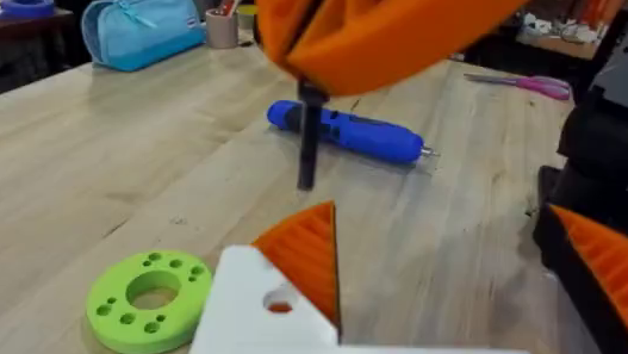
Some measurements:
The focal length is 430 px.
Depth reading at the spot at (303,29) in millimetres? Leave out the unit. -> 101
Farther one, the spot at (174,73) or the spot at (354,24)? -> spot at (174,73)
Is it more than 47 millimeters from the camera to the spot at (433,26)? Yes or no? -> Yes
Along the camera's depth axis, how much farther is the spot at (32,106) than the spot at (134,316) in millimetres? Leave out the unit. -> 297
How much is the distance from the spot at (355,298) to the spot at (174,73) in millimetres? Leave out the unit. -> 545
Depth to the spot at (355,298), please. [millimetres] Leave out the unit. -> 362
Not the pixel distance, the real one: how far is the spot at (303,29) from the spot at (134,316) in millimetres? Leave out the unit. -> 280
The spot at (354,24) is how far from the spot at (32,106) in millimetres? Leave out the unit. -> 656
